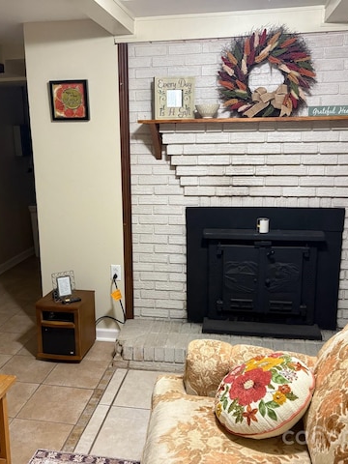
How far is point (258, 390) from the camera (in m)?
1.577
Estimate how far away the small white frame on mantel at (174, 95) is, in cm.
296.3
